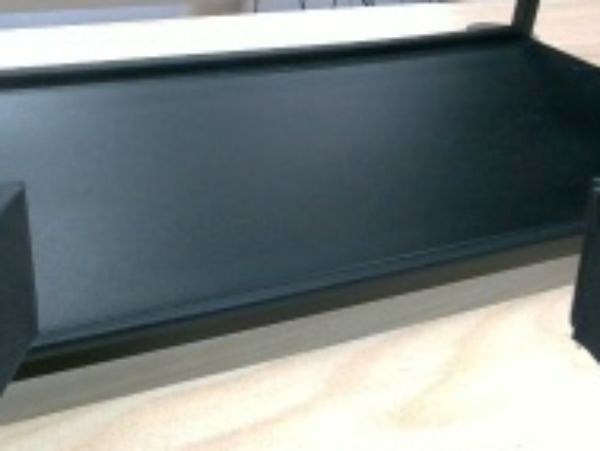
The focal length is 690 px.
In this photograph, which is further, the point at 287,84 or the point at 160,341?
the point at 287,84

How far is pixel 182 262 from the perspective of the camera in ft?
0.70

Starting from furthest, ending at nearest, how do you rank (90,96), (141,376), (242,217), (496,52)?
1. (496,52)
2. (90,96)
3. (242,217)
4. (141,376)

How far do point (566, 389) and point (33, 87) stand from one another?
0.24 metres

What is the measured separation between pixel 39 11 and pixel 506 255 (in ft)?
4.41

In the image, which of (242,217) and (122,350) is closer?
(122,350)

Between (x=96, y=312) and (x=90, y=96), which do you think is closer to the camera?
(x=96, y=312)

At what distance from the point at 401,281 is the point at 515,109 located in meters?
0.14

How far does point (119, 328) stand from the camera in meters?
0.18

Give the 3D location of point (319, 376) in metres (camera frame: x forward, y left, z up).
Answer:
(0.195, -0.005, -0.041)

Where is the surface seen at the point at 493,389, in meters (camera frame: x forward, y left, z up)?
(0.199, -0.053, -0.045)

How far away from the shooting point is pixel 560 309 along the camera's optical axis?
0.762 feet

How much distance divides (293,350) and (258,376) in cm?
1.4

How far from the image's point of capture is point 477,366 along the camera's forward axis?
0.677 ft

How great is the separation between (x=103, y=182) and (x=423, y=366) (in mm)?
126

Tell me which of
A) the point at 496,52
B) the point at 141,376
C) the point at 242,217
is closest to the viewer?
the point at 141,376

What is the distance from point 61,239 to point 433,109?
0.577ft

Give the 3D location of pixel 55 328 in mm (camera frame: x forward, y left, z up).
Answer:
(186, 67, -28)

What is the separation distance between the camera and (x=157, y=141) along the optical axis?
10.61 inches

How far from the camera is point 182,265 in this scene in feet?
0.69

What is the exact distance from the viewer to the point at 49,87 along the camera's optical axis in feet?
0.98

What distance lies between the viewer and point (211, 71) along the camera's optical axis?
1.060 feet

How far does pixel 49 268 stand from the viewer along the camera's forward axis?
0.677 feet
